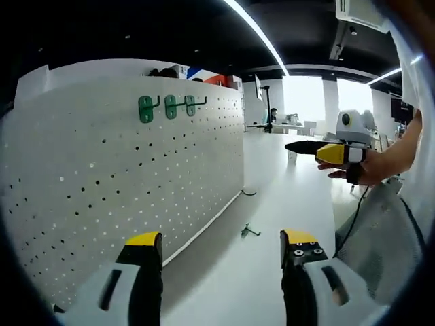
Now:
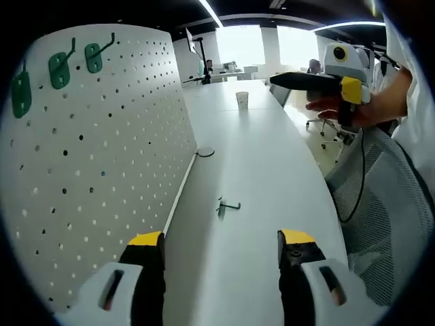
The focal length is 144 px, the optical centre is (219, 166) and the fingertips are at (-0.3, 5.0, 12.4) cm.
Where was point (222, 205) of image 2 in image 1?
[247, 229]
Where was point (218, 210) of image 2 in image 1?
[242, 232]
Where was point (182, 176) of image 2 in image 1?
[223, 205]
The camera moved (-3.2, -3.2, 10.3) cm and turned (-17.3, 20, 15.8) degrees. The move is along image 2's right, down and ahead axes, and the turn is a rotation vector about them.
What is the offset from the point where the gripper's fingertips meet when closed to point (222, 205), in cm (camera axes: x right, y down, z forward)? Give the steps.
In image 1: (247, 229)
Lens distortion: too large to triangulate
Depth ≈ 28.0 cm
Right of the camera ≈ 0.6 cm
Down from the camera ≈ 7.8 cm
Offset = (right, down, depth) - fingertips = (0.6, 7.8, 28.0) - (-0.3, 5.0, 12.4) = (0.9, 2.8, 15.6) cm
Between the fingers? no
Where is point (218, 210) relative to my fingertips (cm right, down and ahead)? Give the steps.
In image 1: (242, 232)
Lens distortion: too large to triangulate
Depth ≈ 27.2 cm
Right of the camera ≈ -0.2 cm
Down from the camera ≈ 8.8 cm
Offset = (right, down, depth) - fingertips = (-0.2, 8.8, 27.2) - (-0.3, 5.0, 12.4) = (0.1, 3.8, 14.8) cm
Between the fingers? no
